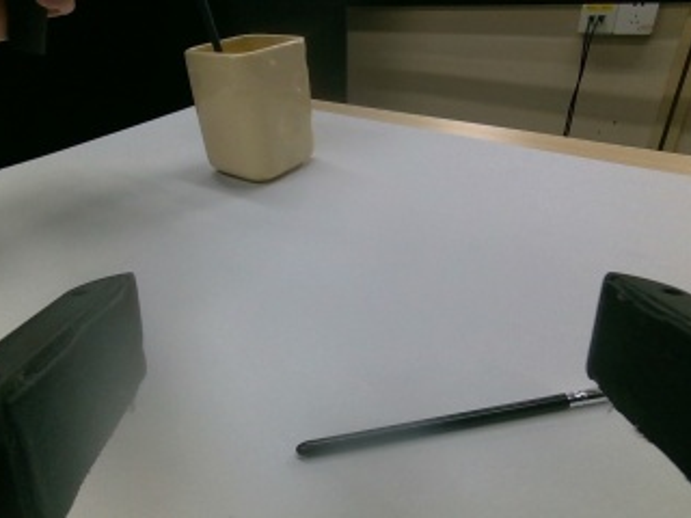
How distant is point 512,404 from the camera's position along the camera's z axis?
202 millimetres

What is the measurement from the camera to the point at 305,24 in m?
1.227

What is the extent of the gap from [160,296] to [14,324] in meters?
0.086

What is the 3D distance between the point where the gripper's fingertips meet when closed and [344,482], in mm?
104

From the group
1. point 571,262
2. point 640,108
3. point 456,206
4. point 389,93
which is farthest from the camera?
point 389,93

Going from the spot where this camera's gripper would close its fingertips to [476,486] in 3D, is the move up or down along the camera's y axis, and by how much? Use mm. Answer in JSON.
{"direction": "down", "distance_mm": 78}

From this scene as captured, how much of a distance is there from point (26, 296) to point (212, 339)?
14.4 cm

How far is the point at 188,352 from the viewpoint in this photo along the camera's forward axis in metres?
0.243

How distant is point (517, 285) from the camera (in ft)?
0.897

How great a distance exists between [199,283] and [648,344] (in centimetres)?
25.9

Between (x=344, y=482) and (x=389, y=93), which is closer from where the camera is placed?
(x=344, y=482)

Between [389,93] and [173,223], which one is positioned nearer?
[173,223]

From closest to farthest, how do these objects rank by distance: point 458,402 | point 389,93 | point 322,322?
point 458,402, point 322,322, point 389,93

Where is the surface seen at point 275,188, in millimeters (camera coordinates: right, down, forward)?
(-61, -61, 405)

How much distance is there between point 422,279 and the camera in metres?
0.284

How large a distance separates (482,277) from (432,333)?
0.195 ft

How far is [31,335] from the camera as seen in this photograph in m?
0.063

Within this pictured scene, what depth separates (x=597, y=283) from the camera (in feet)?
0.891

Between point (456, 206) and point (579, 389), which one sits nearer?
point (579, 389)

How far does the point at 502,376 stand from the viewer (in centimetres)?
21.9

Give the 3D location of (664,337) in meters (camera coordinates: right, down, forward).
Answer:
(0.049, 0.012, 0.075)

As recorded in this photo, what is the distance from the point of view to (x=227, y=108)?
0.379 m

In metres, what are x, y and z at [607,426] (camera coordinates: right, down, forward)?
(0.106, 0.068, 0.194)

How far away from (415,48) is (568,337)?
61.13 inches

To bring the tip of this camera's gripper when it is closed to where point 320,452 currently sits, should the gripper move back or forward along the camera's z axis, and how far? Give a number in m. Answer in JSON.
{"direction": "forward", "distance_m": 0.078}

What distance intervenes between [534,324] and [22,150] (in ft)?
2.757

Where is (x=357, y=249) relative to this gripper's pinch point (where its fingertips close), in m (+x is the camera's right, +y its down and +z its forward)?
(0.004, -0.013, 0.205)
